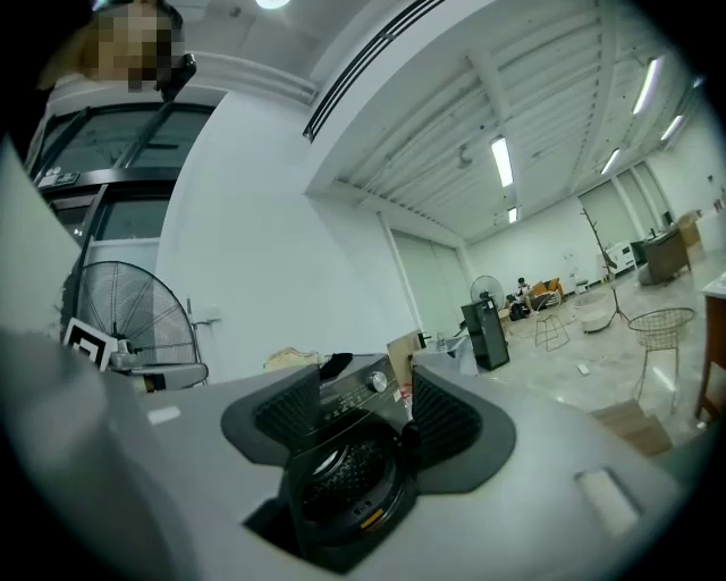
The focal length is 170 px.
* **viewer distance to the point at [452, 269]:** 4.02 m
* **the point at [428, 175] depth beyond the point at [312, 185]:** 0.51 m
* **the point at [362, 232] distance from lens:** 1.98 m
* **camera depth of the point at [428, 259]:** 3.30 m
